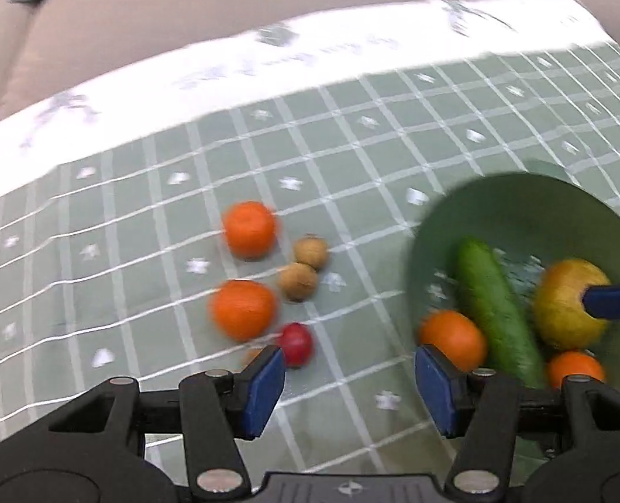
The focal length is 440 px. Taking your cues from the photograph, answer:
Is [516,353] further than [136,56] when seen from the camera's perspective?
No

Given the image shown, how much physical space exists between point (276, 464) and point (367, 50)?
439mm

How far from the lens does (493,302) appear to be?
268 millimetres

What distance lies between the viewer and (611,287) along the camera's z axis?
6.69 inches

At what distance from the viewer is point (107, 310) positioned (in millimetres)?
316

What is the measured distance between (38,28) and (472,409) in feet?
2.730

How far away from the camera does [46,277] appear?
332 millimetres

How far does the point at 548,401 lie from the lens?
3.57 inches

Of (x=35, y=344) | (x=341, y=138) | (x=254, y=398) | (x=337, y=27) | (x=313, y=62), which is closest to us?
(x=254, y=398)

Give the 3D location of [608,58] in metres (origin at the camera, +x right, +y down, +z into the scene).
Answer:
(0.425, -0.283, 0.477)

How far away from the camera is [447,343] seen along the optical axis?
0.832ft

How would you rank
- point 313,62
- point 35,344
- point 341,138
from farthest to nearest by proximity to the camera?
point 313,62 > point 341,138 > point 35,344

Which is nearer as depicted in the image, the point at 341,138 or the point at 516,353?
the point at 516,353

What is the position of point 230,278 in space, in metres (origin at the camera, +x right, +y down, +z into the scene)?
(-0.060, 0.021, 0.326)

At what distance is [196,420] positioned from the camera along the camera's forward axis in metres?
0.084

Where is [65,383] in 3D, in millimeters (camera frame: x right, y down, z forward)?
(-188, 99, 284)

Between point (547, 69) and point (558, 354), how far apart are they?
38.3cm

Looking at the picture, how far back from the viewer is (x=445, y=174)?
14.53 inches

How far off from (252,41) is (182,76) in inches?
3.89

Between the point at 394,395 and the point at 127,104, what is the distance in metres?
0.403

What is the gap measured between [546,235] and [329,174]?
18.7 cm

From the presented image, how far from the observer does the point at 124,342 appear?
0.994 ft

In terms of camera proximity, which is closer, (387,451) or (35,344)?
(387,451)
